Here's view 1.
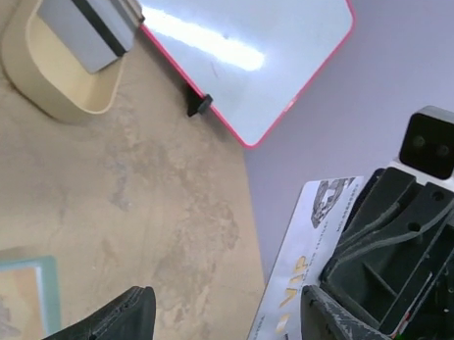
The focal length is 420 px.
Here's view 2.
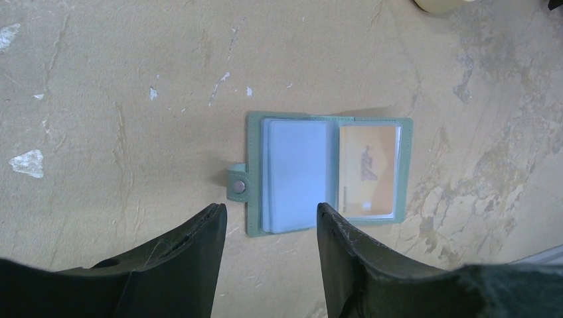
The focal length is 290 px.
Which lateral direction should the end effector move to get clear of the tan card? left
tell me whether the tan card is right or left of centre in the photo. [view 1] left
